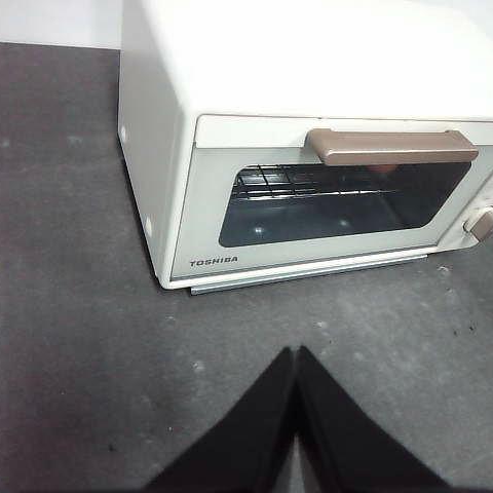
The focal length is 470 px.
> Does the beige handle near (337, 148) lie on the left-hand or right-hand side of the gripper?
right
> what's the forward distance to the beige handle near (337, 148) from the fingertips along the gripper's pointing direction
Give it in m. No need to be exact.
0.19
